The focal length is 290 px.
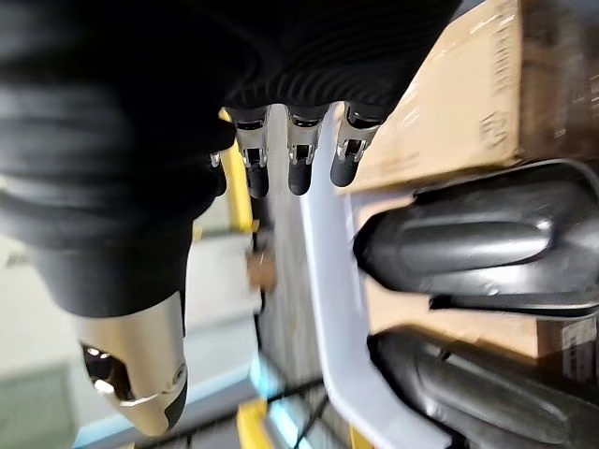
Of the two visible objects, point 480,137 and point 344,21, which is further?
point 480,137

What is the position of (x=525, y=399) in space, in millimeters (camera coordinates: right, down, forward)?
(239, 161, 293)

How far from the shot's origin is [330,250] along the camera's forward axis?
50.5 centimetres

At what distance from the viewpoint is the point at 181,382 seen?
0.086 m

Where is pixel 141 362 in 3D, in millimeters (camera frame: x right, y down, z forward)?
(-36, 31, 73)

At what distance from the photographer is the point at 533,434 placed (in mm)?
292

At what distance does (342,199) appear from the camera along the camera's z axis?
50.5 cm

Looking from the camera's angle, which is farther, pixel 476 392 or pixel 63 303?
pixel 476 392

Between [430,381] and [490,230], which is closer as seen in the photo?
[490,230]

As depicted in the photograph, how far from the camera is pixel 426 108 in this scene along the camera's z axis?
13.25 inches

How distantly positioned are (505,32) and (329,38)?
1.010 ft

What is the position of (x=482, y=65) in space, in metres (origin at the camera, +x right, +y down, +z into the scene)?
(0.187, -0.165, 0.281)

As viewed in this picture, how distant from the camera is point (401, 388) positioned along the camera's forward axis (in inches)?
17.28

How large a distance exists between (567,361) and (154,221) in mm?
408

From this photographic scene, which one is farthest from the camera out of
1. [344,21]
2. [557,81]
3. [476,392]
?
[476,392]

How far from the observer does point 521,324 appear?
0.298 m

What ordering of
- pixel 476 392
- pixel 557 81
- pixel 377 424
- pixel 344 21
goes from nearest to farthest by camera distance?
pixel 344 21
pixel 557 81
pixel 476 392
pixel 377 424

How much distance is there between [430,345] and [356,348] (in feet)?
0.543

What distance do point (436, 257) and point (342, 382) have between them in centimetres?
29.2

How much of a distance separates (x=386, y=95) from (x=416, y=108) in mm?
310

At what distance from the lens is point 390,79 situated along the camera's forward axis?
7.9 centimetres

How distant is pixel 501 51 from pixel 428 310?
0.293 m

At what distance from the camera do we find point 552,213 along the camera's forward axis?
0.255m
